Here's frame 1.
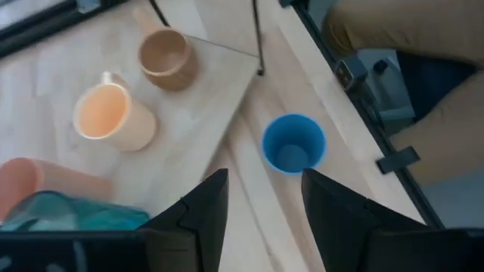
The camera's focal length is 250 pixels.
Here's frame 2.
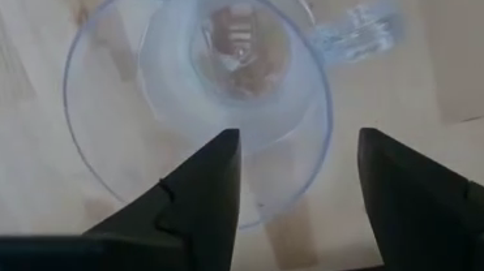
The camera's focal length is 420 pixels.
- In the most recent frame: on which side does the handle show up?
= right
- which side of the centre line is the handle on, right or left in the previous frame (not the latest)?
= left
